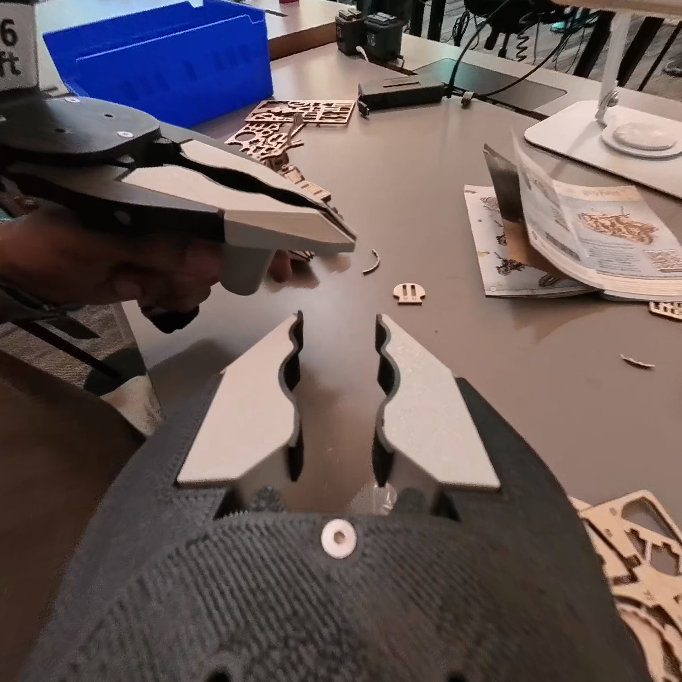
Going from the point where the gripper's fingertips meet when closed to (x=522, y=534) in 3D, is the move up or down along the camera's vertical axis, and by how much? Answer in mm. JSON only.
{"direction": "down", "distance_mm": 51}

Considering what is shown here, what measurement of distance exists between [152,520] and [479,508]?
6.5 centimetres

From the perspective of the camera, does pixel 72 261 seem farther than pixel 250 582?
Yes

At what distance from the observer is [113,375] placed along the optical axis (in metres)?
0.979

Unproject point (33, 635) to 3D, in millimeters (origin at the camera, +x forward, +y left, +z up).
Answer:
(122, 131, -125)

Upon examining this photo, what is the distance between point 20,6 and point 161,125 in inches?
2.11

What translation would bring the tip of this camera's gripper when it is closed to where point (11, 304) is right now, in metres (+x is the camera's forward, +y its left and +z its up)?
(0.014, 0.192, 0.007)

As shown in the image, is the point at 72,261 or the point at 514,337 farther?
the point at 514,337

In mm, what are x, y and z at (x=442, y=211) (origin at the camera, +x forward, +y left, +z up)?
(314, -111, 142)

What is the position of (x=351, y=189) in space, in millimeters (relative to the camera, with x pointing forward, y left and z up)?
(348, -13, 184)

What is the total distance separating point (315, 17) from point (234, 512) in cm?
103.9

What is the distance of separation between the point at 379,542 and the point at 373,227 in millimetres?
303

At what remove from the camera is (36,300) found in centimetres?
17.0

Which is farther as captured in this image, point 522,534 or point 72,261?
point 72,261

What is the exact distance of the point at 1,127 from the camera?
0.110 meters

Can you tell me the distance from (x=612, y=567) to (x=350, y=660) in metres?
0.184

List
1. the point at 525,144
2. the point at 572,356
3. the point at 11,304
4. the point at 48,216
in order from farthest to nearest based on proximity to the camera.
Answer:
the point at 525,144 → the point at 572,356 → the point at 11,304 → the point at 48,216

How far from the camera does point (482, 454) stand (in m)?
0.068

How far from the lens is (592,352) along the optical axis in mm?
213

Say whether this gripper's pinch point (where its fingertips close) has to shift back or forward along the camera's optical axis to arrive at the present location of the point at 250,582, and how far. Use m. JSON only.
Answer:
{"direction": "back", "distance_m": 0.108}

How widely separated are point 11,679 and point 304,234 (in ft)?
0.708

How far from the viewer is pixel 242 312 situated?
10.07 inches

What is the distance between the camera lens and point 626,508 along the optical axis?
0.160 metres

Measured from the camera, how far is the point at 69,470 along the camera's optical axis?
6.43 inches

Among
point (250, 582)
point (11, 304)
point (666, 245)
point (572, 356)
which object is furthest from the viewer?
point (666, 245)

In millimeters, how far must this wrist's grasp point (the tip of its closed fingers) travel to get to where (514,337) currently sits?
154

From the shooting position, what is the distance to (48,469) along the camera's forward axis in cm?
15.6
